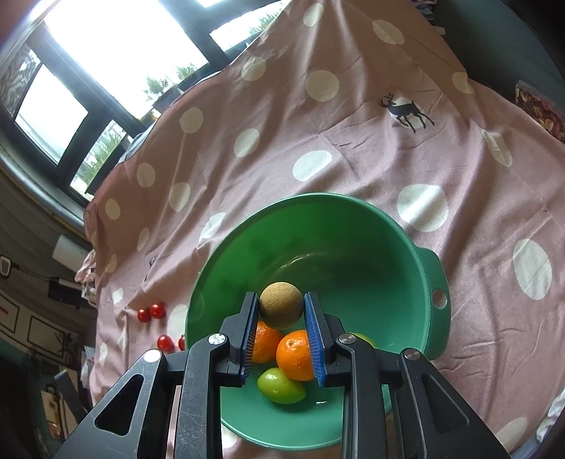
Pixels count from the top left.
Give the depth of the spot at pixel x=294, y=83 relative to the camera. Report lengths in mm. Roughly is fine.

358 millimetres

Give the depth of the spot at pixel x=116, y=221 relative to the camera. Report lengths in mm. Roughly is fine.

543 millimetres

Give the depth of the spot at pixel x=197, y=285 relative to the camera. Report lengths in mm. Roughly is fine.

202 millimetres

Give the depth of the spot at pixel x=269, y=403 relative to the camera. Report lengths in mm. Roughly is fine.

162 millimetres

